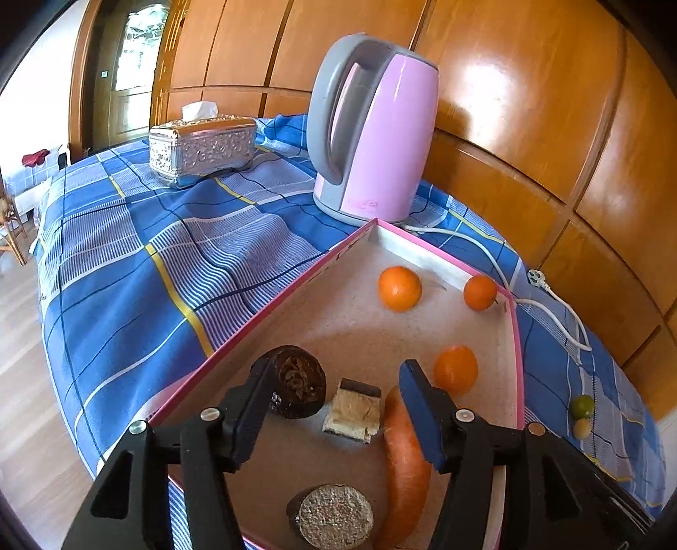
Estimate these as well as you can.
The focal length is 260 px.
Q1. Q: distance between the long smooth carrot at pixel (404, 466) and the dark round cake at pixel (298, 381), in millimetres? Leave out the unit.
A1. 73

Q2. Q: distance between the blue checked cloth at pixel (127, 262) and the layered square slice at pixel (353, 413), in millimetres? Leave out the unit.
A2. 239

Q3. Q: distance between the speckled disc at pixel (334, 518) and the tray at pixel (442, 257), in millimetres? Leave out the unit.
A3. 271

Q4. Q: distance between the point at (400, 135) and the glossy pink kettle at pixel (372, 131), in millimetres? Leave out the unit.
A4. 34

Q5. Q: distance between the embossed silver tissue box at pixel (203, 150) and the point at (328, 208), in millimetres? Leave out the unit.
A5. 223

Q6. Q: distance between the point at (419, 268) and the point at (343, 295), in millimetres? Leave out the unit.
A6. 115

